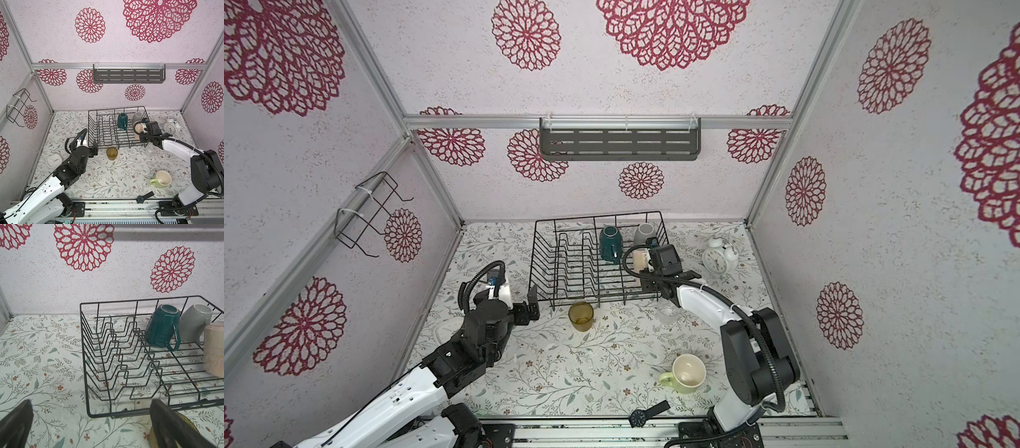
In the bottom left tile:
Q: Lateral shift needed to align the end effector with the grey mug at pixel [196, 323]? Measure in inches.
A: 12.1 in right, more or less.
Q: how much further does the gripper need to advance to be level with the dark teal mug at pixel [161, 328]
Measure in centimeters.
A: Something like 27.5 cm.
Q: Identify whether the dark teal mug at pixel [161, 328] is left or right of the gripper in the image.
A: I'd say right.
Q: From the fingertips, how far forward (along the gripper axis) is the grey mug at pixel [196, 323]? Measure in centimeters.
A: 29.1 cm.
